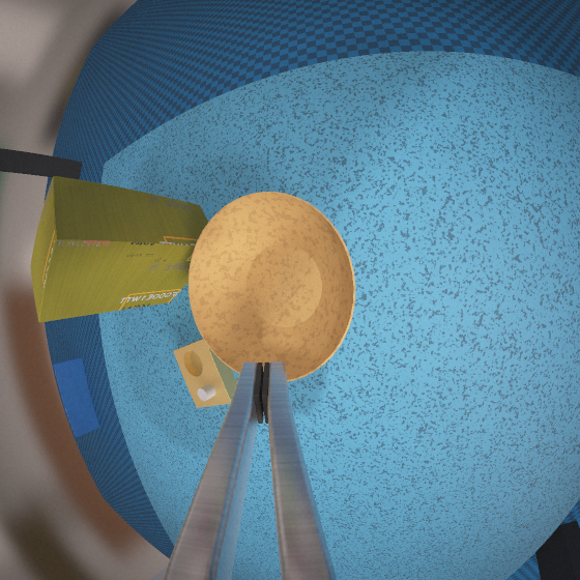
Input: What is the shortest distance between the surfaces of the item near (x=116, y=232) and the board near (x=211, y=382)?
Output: 6 cm
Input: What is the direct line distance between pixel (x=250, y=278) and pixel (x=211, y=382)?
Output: 11 cm
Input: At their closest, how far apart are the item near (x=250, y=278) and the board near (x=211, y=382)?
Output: 4 cm
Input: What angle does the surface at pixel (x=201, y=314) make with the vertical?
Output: 27°
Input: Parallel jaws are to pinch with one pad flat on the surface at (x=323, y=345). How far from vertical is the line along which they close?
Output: 53°
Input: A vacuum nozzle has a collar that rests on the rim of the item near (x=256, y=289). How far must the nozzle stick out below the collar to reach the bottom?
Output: 4 cm
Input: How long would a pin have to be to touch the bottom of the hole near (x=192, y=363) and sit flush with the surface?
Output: 1 cm
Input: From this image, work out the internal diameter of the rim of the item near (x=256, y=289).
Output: 13 cm
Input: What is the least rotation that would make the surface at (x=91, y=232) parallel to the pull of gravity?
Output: 0°
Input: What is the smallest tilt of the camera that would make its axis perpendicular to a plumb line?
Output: 65°
